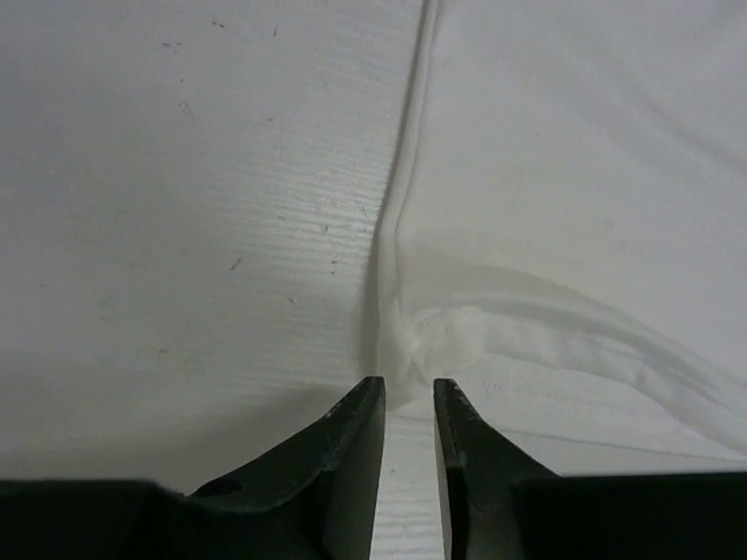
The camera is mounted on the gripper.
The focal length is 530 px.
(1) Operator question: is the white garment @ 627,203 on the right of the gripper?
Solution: yes
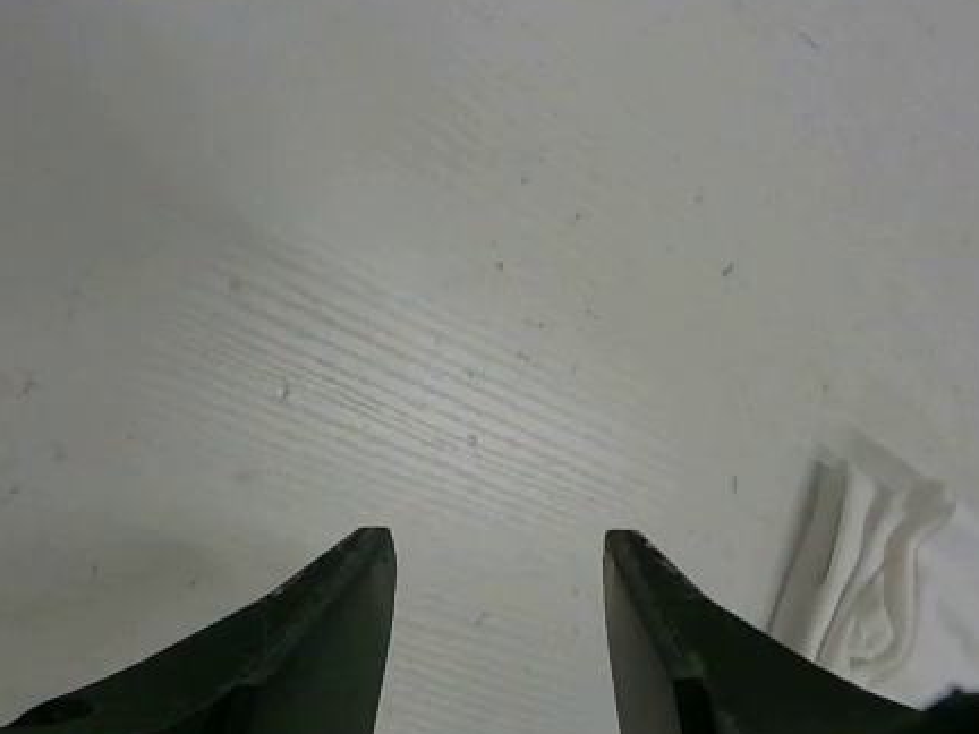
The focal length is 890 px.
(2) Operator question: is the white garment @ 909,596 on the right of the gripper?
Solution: yes
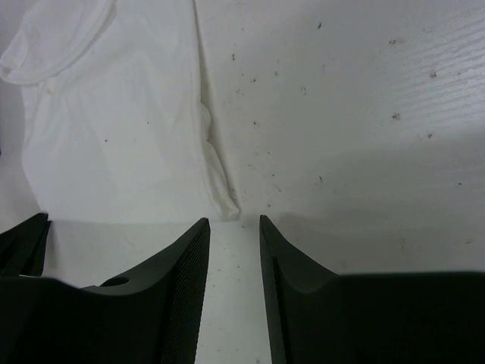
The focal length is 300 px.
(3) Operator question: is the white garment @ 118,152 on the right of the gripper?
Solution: no
